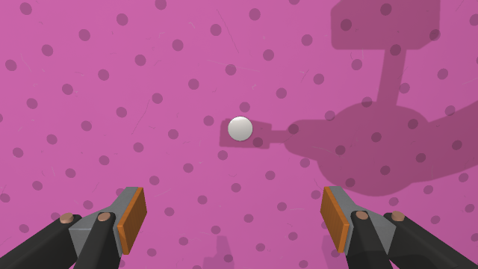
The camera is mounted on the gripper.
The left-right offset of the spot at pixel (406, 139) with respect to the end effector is 7 inches right.
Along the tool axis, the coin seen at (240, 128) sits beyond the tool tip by 5 inches.
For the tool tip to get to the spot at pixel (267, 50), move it 1 inch right, 2 inches up and 6 inches forward.
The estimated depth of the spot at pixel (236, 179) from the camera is 11 inches.
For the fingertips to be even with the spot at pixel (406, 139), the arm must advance 5 inches.
